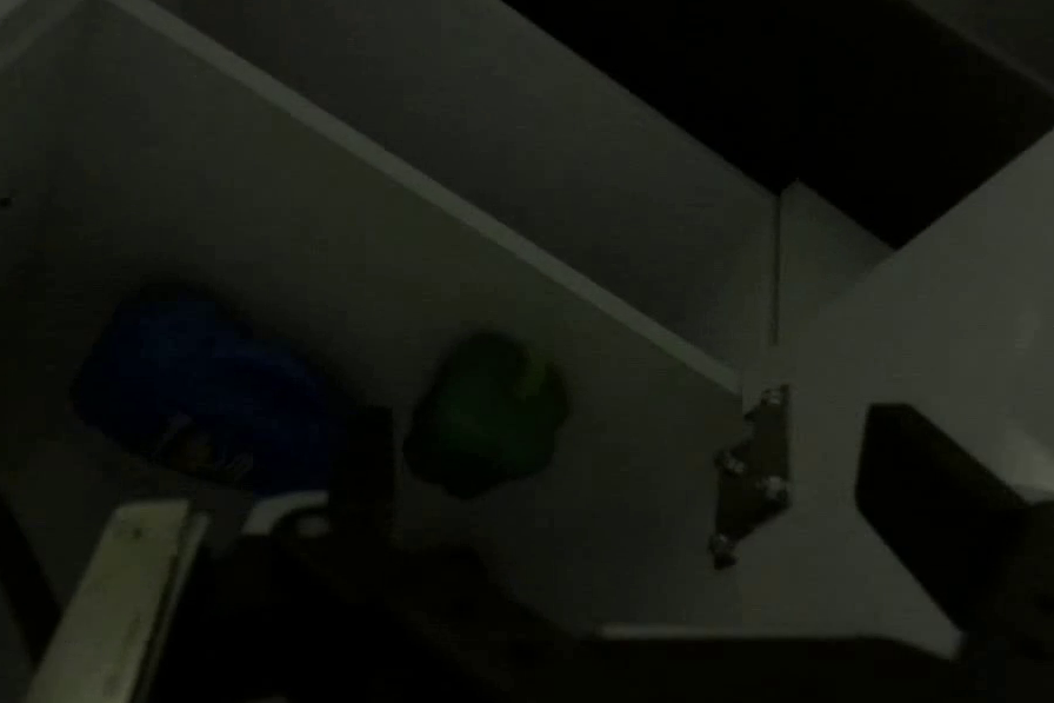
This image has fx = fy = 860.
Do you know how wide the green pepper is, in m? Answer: 0.05m
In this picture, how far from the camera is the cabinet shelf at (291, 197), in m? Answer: 0.27m
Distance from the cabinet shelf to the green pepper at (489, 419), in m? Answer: 0.10m
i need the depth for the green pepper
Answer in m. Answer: 0.28m
